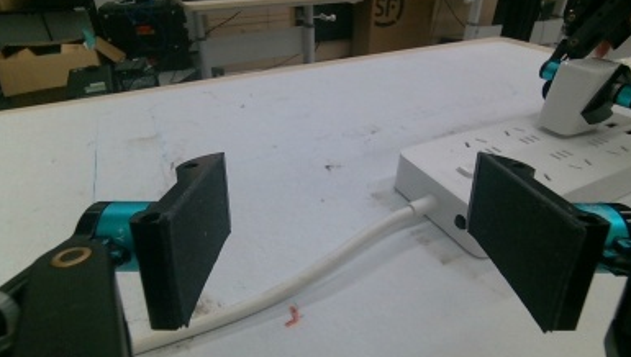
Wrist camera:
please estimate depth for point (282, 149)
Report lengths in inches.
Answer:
The estimated depth of point (282, 149) from the camera is 12.3 in.
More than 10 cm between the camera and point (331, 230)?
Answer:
yes
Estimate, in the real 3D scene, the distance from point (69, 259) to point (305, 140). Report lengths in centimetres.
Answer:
The Euclidean distance from point (69, 259) to point (305, 140) measures 27.2 cm.
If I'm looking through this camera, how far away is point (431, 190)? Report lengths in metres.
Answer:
From the lens, point (431, 190) is about 0.224 m away.
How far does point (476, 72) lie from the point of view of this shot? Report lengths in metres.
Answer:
From where the picture was taken, point (476, 72) is about 0.485 m away.
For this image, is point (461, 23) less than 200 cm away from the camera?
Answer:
no
